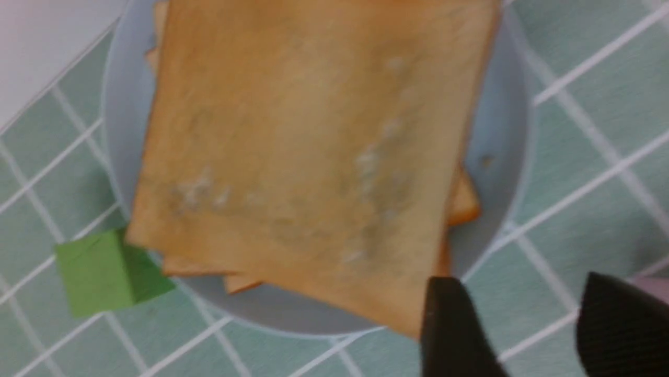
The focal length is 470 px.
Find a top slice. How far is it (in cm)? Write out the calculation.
Location: (303, 147)
Edges: (153, 104), (458, 169)
Apparent size = sqrt((458 - 153)**2 + (169 - 104)**2) = 312 px
Real size ~ 11.2 cm
Distance = focal length * real size / apparent size = 470 * 11.2 / 312 = 16.9 cm
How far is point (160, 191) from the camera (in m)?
0.17
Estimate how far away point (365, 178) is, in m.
0.16
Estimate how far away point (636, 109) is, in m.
0.18
